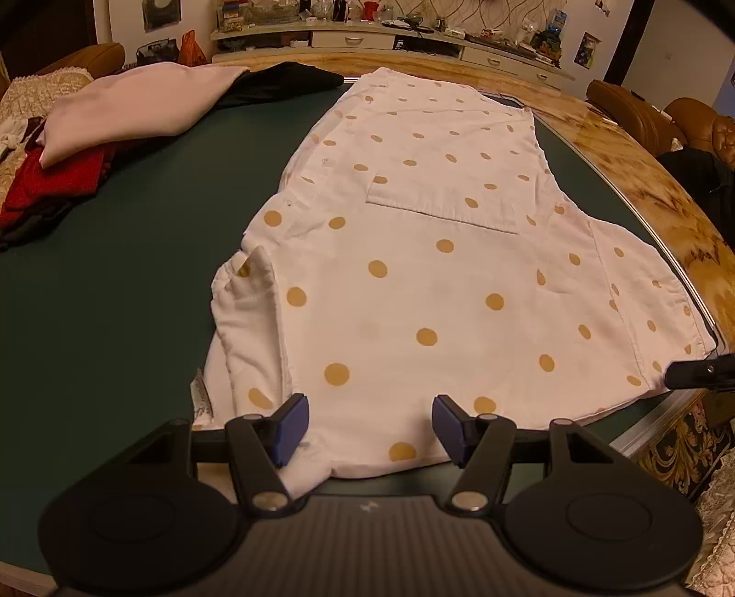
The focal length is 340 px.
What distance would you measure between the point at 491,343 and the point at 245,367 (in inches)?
5.79

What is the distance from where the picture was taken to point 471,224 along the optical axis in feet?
0.877

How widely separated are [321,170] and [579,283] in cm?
24.5

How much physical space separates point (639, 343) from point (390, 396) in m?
0.224

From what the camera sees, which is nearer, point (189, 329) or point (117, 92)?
point (189, 329)

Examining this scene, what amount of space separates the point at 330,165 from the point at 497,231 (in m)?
0.160

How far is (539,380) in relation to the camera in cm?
19.5

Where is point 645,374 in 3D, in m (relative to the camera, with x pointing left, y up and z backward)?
(-0.225, -0.045, -0.208)

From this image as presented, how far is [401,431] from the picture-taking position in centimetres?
16.9

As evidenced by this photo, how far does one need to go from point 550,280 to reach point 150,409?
29.0 cm

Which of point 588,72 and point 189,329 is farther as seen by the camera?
point 588,72

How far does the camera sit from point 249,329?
184mm

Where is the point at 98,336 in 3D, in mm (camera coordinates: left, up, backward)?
(177, -12, -174)

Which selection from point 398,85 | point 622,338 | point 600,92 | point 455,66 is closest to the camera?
point 622,338

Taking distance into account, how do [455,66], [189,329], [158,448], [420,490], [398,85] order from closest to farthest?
[158,448], [420,490], [189,329], [398,85], [455,66]

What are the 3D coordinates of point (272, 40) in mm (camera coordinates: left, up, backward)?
(535, 1562, -1395)

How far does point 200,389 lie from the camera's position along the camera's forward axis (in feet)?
0.541

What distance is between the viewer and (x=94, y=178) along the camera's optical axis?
24.4 cm

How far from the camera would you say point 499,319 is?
217 millimetres

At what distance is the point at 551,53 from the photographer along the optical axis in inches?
69.39

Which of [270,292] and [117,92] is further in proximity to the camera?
[117,92]

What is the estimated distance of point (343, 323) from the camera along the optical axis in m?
0.202

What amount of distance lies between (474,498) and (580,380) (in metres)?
0.185
